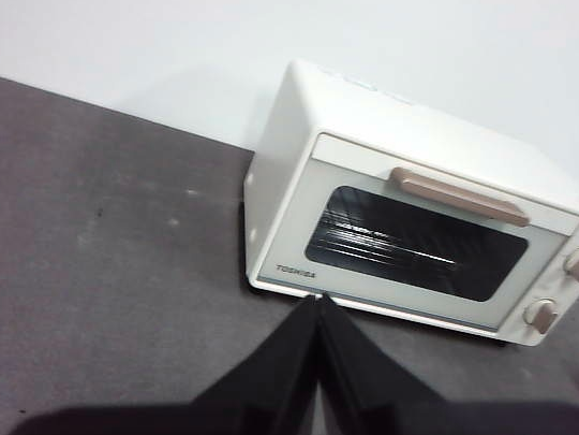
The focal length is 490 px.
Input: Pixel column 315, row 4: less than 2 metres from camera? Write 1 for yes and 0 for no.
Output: 1
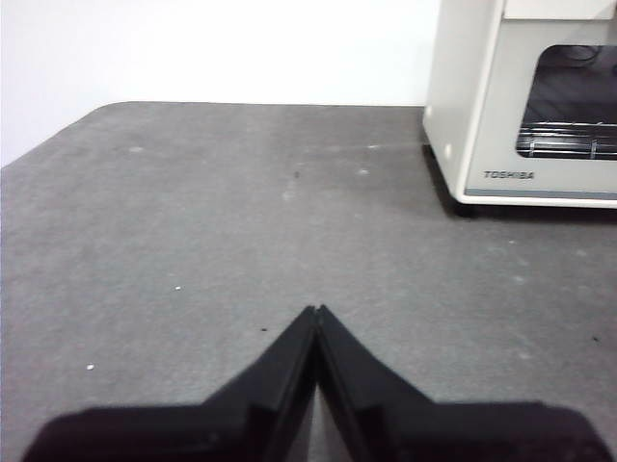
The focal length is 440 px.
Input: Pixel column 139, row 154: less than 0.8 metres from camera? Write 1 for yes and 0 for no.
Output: 1
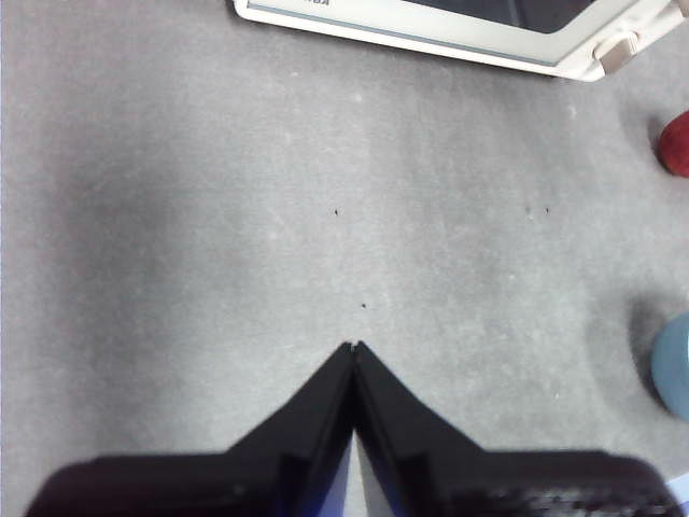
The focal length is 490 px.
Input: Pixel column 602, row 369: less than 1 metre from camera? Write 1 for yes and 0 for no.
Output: 1
